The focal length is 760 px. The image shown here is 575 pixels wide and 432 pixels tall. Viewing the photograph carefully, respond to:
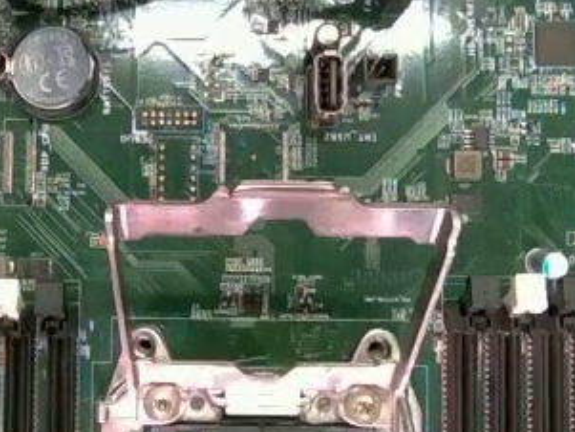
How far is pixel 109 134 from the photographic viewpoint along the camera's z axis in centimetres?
18.1

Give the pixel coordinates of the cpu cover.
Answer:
(283,209)

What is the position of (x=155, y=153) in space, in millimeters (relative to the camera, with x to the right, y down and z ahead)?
(-32, -15, 182)

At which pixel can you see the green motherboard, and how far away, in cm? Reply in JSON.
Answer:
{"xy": [503, 140], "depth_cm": 19.0}

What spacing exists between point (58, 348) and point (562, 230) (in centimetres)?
12.4

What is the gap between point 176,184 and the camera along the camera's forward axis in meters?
0.182

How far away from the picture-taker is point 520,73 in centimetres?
19.2

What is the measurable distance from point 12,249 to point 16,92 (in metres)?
0.038

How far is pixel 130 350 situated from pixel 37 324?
23 mm

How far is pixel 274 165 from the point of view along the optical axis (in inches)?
7.30

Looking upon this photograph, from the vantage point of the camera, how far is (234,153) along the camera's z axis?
184 millimetres

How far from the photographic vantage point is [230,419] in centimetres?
17.6

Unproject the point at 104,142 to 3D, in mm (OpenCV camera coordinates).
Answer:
(-45, -18, 181)

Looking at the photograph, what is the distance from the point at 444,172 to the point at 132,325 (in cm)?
8.3

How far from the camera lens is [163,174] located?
18.2cm

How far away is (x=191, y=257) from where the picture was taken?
181mm
